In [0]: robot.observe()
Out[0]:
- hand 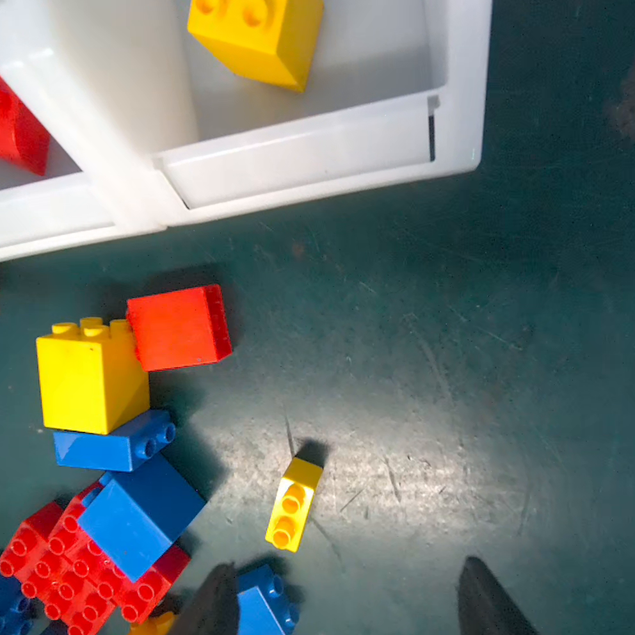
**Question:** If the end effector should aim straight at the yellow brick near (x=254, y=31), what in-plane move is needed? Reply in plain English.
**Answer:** Translate 2.5 centimetres to the left and 11.0 centimetres up.

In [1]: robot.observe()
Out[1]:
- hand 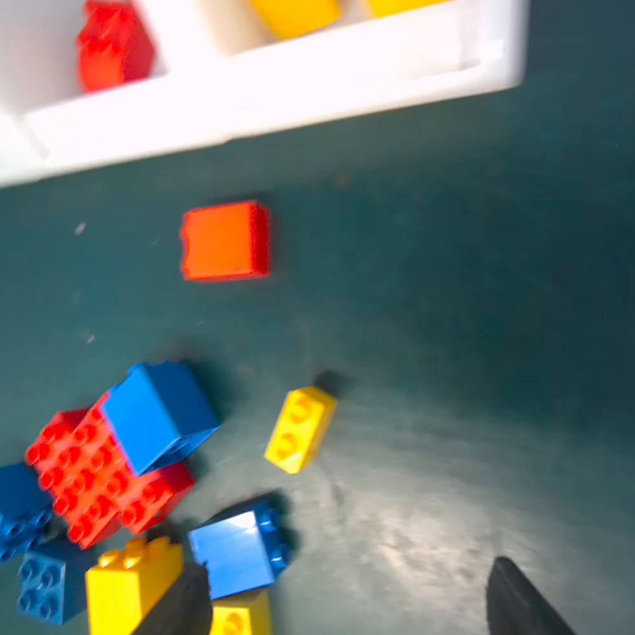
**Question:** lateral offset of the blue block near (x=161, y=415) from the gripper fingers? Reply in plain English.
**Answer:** I'd say 7.8 centimetres to the left.

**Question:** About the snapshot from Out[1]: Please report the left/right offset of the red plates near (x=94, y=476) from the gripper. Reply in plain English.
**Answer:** It's 12.5 centimetres to the left.

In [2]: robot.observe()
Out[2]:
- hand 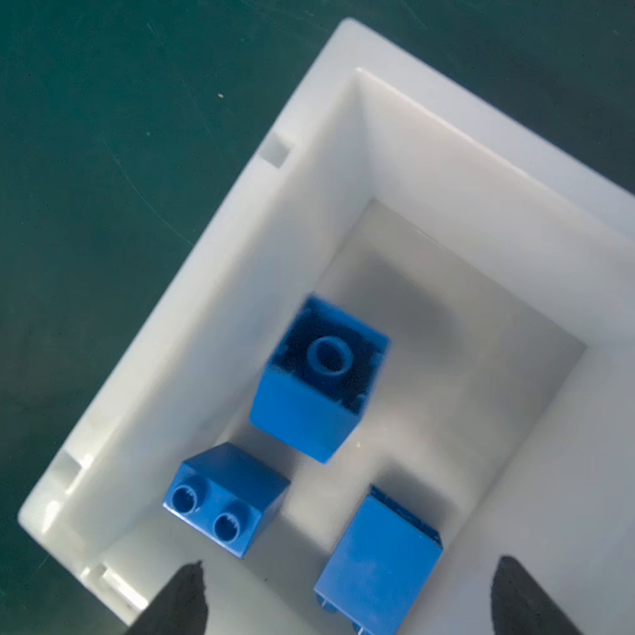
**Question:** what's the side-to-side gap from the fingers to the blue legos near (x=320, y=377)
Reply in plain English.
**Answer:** 0.4 centimetres to the left.

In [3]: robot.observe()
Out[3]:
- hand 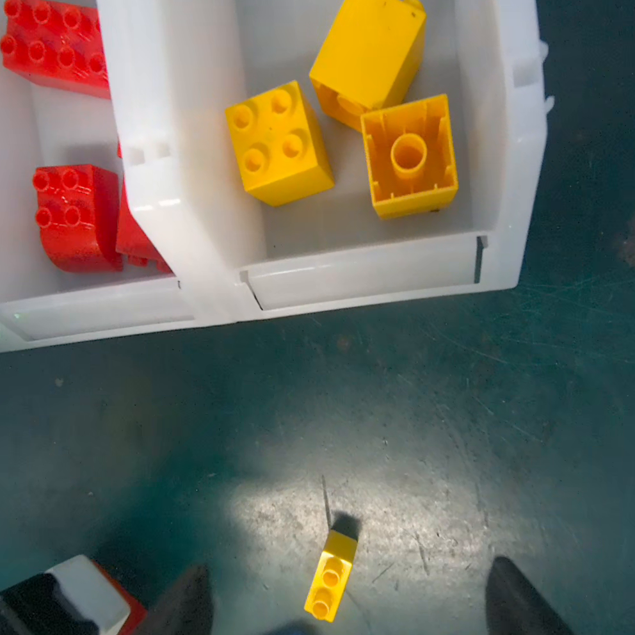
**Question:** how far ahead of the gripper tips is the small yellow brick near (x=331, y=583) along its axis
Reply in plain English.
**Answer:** About 7.5 centimetres.

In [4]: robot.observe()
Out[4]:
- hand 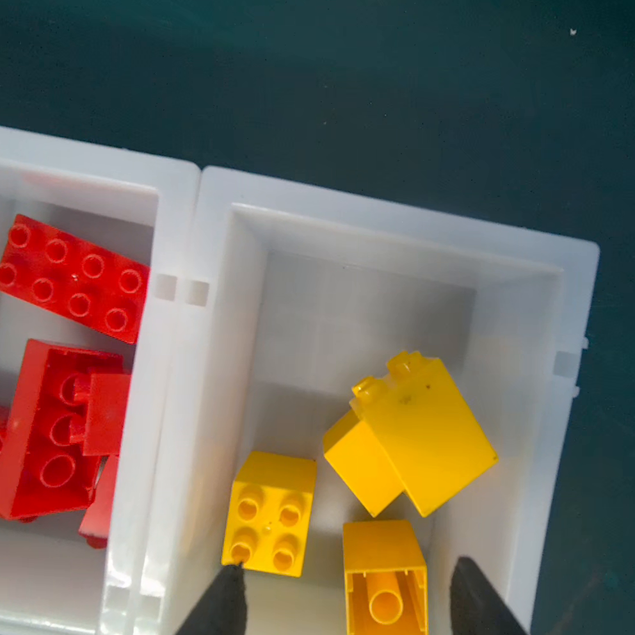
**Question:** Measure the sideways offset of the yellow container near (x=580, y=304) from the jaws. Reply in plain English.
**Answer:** 7.5 centimetres to the right, roughly.

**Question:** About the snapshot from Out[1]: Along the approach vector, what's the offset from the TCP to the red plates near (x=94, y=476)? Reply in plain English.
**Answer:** The red plates near (x=94, y=476) is 11.2 centimetres ahead.

